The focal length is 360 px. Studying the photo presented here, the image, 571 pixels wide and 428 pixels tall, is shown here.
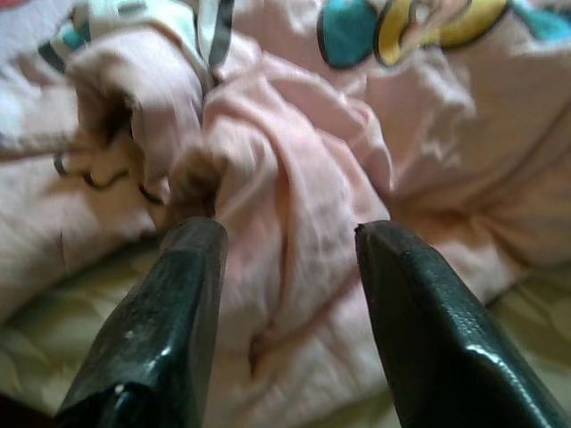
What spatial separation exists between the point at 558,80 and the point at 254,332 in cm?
18.7

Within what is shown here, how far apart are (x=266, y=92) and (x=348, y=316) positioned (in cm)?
11.8

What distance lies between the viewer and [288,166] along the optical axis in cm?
14.2

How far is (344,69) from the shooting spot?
0.723 feet

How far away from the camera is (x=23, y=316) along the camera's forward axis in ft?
0.697

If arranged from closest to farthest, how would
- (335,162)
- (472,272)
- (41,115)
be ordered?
(335,162) → (472,272) → (41,115)

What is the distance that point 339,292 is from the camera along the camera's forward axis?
6.91 inches

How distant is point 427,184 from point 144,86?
6.33 inches

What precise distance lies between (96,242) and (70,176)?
0.046 metres

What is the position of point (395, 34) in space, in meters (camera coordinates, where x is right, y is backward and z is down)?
(0.072, -0.222, -0.109)

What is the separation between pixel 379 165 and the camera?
7.54 inches

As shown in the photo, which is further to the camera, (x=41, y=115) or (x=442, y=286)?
(x=41, y=115)

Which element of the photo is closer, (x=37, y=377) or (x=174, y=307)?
(x=174, y=307)

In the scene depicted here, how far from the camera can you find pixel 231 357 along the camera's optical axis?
6.00 inches

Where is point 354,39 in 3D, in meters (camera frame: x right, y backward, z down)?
(0.047, -0.225, -0.107)

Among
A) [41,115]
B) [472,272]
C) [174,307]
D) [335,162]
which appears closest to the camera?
[174,307]

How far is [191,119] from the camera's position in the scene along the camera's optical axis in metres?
0.193

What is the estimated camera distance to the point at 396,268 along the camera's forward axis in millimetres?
72

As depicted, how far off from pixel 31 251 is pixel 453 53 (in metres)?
0.257

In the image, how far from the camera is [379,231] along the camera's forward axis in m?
0.089

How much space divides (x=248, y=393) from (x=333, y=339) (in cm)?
4.7

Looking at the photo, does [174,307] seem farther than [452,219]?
No

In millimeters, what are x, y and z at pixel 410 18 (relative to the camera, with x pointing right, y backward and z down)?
(81, -220, -118)
